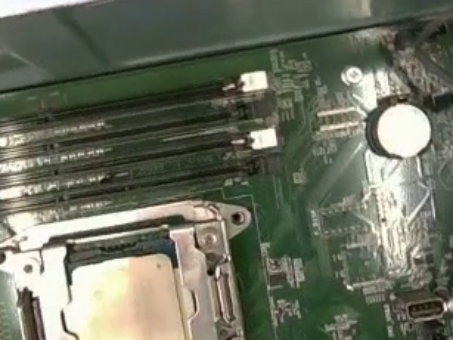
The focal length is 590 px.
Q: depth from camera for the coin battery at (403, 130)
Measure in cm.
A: around 21.8 cm
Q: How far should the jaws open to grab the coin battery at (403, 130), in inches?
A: around 0.9 in
